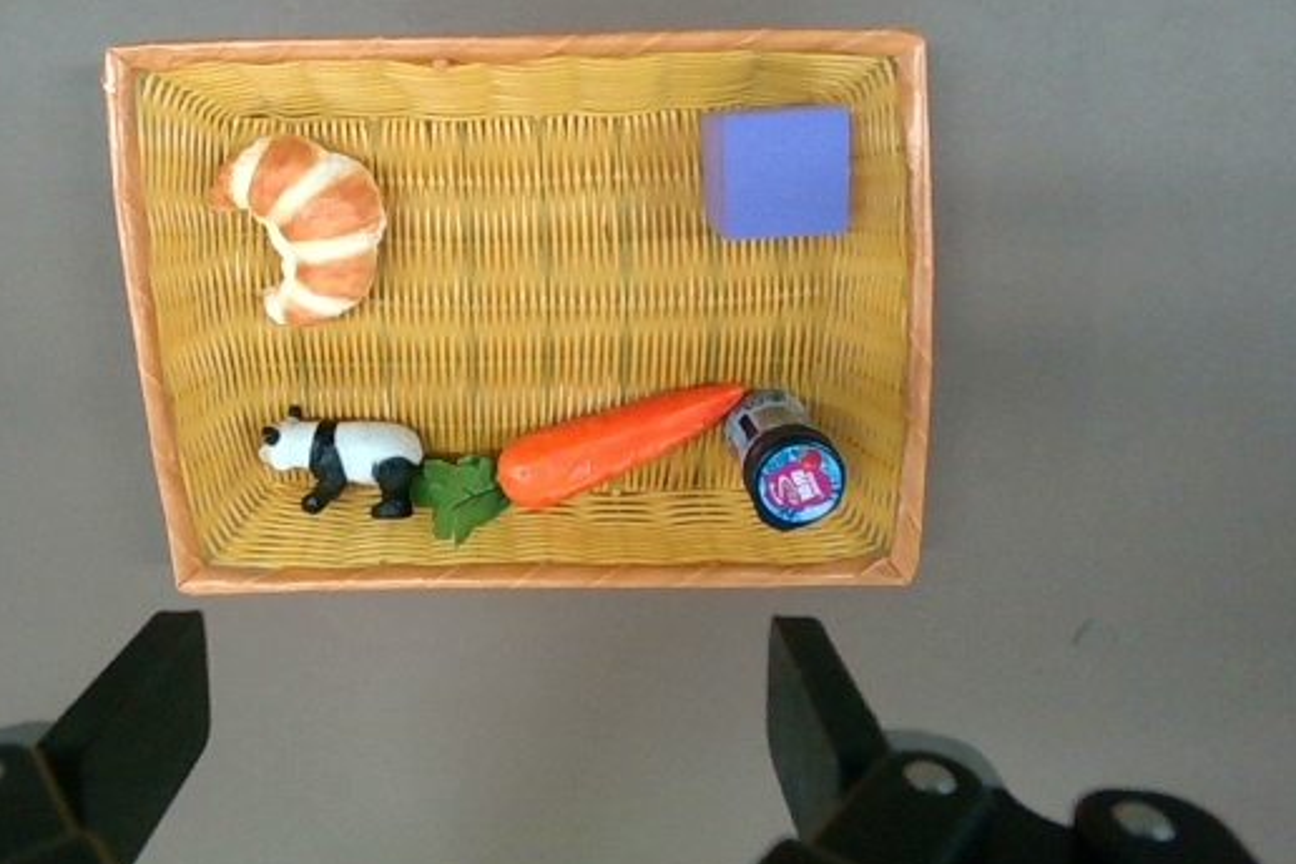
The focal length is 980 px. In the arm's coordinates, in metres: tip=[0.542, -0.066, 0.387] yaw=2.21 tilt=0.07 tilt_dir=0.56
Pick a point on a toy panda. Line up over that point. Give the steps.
Toy panda: pixel (347, 453)
Where the gripper would land: (533, 308)
Gap right in the picture ≈ -0.102 m
Gap up in the picture ≈ -0.074 m
Picture right, in the arm's axes = (cos(yaw), sin(yaw)) = (cos(2.21), sin(2.21)) = (-0.597, 0.803)
Picture up, in the arm's axes = (-sin(yaw), cos(yaw)) = (-0.803, -0.597)
Move = gap right × picture right + gap up × picture up = -0.102 × (-0.597, 0.803) + (-0.074) × (-0.803, -0.597) = (0.120, -0.038) m
Goal = tip + move = (0.542, -0.066) + (0.120, -0.038) = (0.662, -0.104) m
Length of the move = √(0.120² + (-0.038)²) = 0.126 m
Lined up before moving (within 0.02 m)? 0.126 ≥ 0.02, so no
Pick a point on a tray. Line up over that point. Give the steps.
Tray: pixel (558, 282)
Where the gripper would land: (533, 308)
Gap right in the picture ≈ 0.014 m
Gap up in the picture ≈ 0.014 m
Picture right, in the arm's axes = (cos(yaw), sin(yaw)) = (cos(2.21), sin(2.21)) = (-0.597, 0.803)
Picture up, in the arm's axes = (-sin(yaw), cos(yaw)) = (-0.803, -0.597)
Move = gap right × picture right + gap up × picture up = 0.014 × (-0.597, 0.803) + 0.014 × (-0.803, -0.597) = (-0.020, 0.003) m
Goal = tip + move = (0.542, -0.066) + (-0.020, 0.003) = (0.522, -0.063) m
Length of the move = √((-0.020)² + 0.003²) = 0.02022 m
Lined up before moving (within 0.02 m)? 0.02022 ≥ 0.02, so no
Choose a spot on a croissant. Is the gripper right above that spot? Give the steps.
Croissant: pixel (315, 197)
Where the gripper would land: (533, 308)
Gap right in the picture ≈ -0.106 m
Gap up in the picture ≈ 0.067 m
Picture right, in the arm's axes = (cos(yaw), sin(yaw)) = (cos(2.21), sin(2.21)) = (-0.597, 0.803)
Picture up, in the arm's axes = (-sin(yaw), cos(yaw)) = (-0.803, -0.597)
Move = gap right × picture right + gap up × picture up = -0.106 × (-0.597, 0.803) + 0.067 × (-0.803, -0.597) = (0.009, -0.125) m
Goal = tip + move = (0.542, -0.066) + (0.009, -0.125) = (0.551, -0.191) m
Length of the move = √(0.009² + (-0.125)²) = 0.125 m
Lined up (within 0.02 m)? 0.125 ≥ 0.02, so no
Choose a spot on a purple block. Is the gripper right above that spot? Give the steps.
Purple block: pixel (777, 164)
Where the gripper would land: (533, 308)
Gap right in the picture ≈ 0.121 m
Gap up in the picture ≈ 0.077 m
Picture right, in the arm's axes = (cos(yaw), sin(yaw)) = (cos(2.21), sin(2.21)) = (-0.597, 0.803)
Picture up, in the arm's axes = (-sin(yaw), cos(yaw)) = (-0.803, -0.597)
Move = gap right × picture right + gap up × picture up = 0.121 × (-0.597, 0.803) + 0.077 × (-0.803, -0.597) = (-0.134, 0.051) m
Goal = tip + move = (0.542, -0.066) + (-0.134, 0.051) = (0.408, -0.015) m
Length of the move = √((-0.134)² + 0.051²) = 0.143 m
Lined up (within 0.02 m)? 0.143 ≥ 0.02, so no
